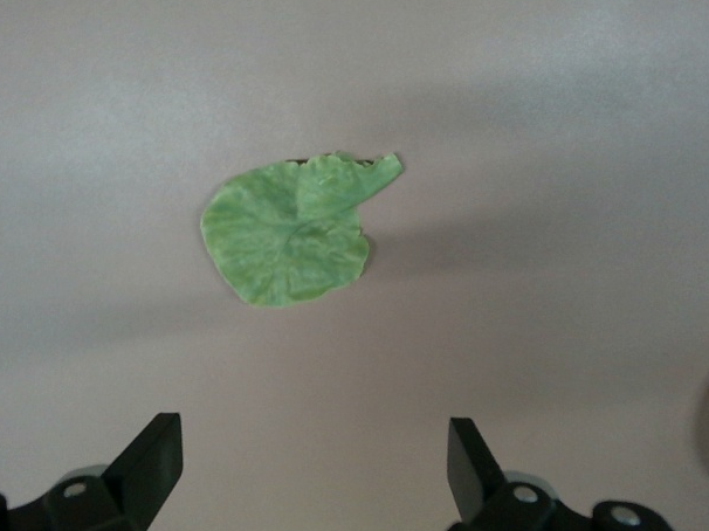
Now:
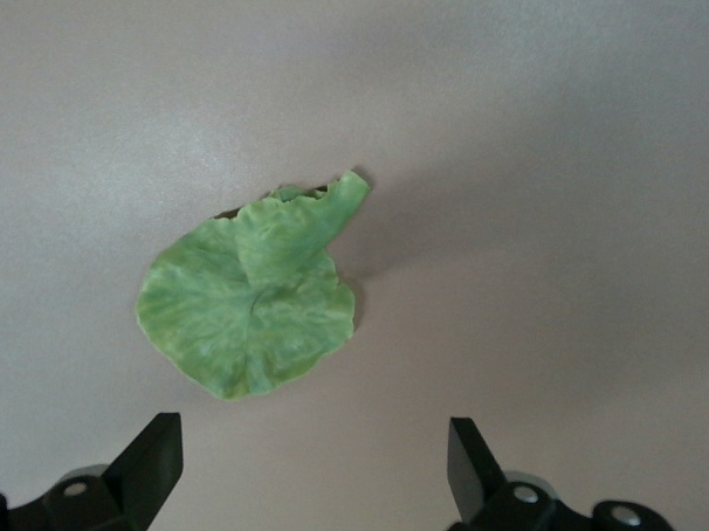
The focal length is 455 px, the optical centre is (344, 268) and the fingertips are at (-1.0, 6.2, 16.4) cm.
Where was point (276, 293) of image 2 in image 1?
[310, 231]
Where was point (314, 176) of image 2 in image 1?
[364, 151]
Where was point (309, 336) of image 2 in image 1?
[324, 271]
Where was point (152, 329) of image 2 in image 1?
[209, 234]
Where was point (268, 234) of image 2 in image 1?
[325, 181]
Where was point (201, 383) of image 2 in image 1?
[234, 286]
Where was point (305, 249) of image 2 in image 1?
[346, 201]
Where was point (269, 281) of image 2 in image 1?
[313, 218]
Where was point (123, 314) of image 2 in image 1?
[188, 217]
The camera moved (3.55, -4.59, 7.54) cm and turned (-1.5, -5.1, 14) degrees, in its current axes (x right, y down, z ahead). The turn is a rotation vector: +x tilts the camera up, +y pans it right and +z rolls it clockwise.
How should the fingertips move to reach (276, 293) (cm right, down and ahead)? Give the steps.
Match in image 1: (310, 231)
Lens distortion: small
Without the rotation = (310, 231) rotated by (1.5, 5.1, -14) degrees = (341, 224)
Parallax in y = 224 - 293 = -69 px
Pixels from centre = 224 - 268 = -44 px
Depth = (focal length · move down - pixels from centre · move ahead) / parallax = (455 · (-4.59) - (-44) · 7.54) / (-69) = (-2088.45 - (-331.76)) / (-69) = -1756.69 / (-69) = 25.5 cm
Right of the camera = (x - centre x) · depth / focal length = (276 - 344) · 25.5 / 455 = -3.8 cm
Down from the camera = (y - centre y) · depth / focal length = (293 - 268) · 25.5 / 455 = 1.4 cm
From the fingertips = (right, down, depth) - fingertips = (-3.8, 1.4, 25.5) - (-1.0, 6.2, 16.4) = (-2.8, -4.8, 9.1) cm
Would closing now pinch that exact spot? no
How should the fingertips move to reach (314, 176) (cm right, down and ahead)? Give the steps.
Match in image 1: (364, 151)
Lens distortion: small
Without the rotation = (364, 151) rotated by (1.5, 5.1, -14) degrees = (374, 131)
Parallax in x = 374 - 314 = 60 px
Pixels from centre = 374 - 344 = 30 px
Depth = (focal length · move right - pixels from centre · move ahead) / parallax = (455 · 3.55 - 30 · 7.54) / 60 = (1615.25 - 226.2) / 60 = 1389.05 / 60 = 23.2 cm
Right of the camera = (x - centre x) · depth / focal length = (314 - 344) · 23.2 / 455 = -1.5 cm
Down from the camera = (y - centre y) · depth / focal length = (176 - 268) · 23.2 / 455 = -4.7 cm
From the fingertips = (right, down, depth) - fingertips = (-1.5, -4.7, 23.2) - (-1.0, 6.2, 16.4) = (-0.5, -10.9, 6.8) cm
Would closing now pinch that exact spot? no
